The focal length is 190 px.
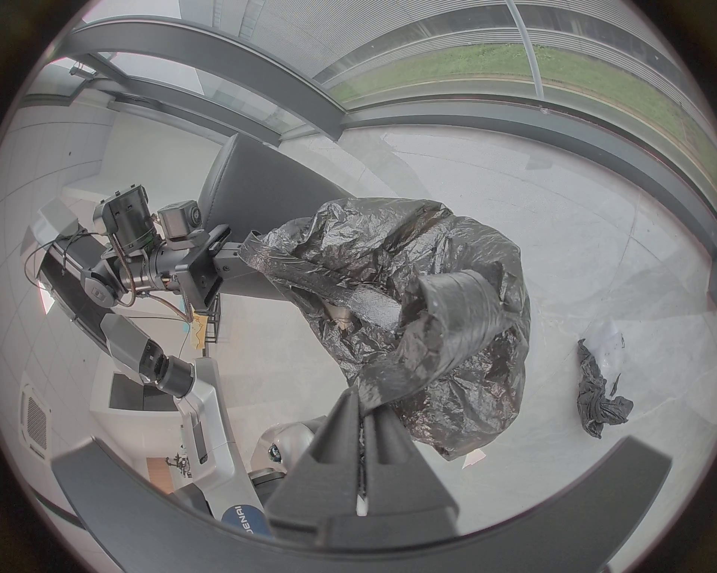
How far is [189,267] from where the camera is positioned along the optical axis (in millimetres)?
133

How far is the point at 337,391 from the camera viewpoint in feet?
2.16

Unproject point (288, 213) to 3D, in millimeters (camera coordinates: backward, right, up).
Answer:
(-297, -114, 122)

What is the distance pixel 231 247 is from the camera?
18.4cm

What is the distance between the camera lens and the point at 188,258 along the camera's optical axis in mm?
141

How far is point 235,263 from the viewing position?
0.17m

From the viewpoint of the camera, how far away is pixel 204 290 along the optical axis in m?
0.15

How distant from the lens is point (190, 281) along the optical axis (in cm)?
13.8

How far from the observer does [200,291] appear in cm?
14.9

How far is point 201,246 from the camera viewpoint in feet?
0.53
